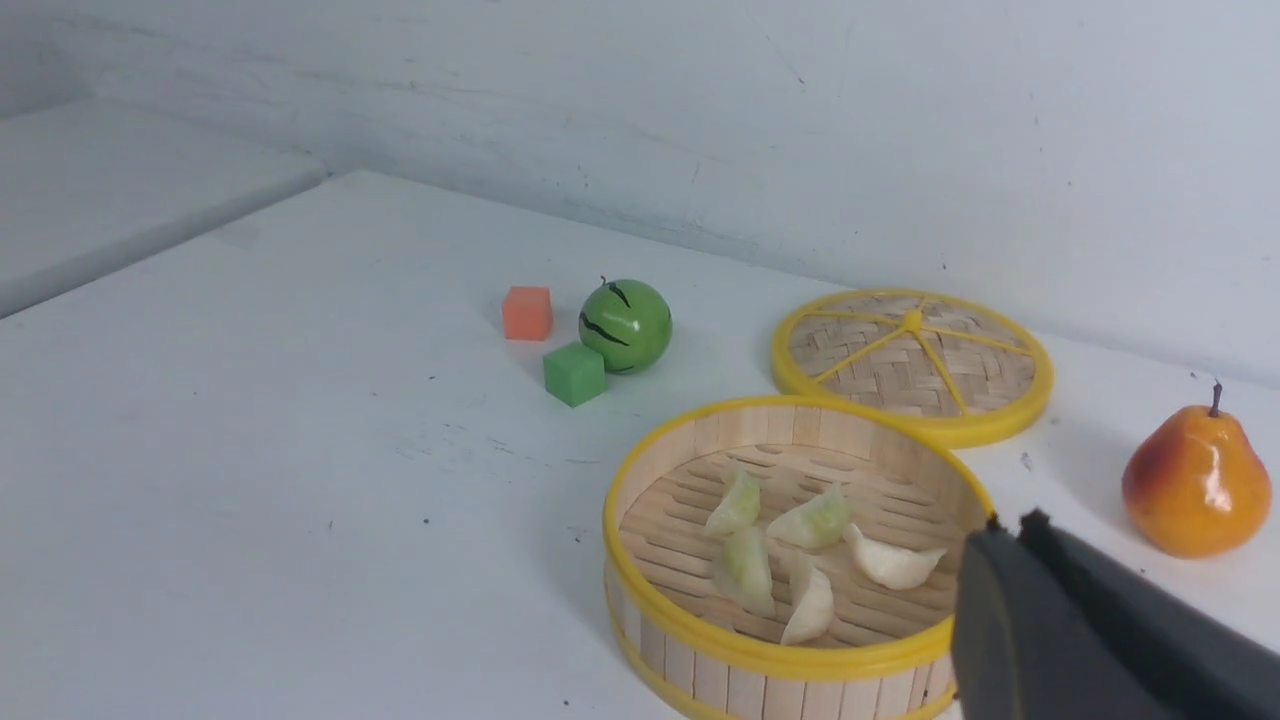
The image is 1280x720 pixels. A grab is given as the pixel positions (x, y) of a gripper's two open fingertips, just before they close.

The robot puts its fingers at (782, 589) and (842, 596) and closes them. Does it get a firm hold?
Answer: Yes

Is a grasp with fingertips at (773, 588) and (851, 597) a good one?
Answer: Yes

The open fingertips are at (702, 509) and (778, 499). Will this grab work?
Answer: Yes

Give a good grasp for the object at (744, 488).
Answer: [[701, 505], [782, 508]]

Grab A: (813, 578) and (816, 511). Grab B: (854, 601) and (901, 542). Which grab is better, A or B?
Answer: B

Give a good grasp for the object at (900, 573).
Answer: [[844, 604], [892, 536]]

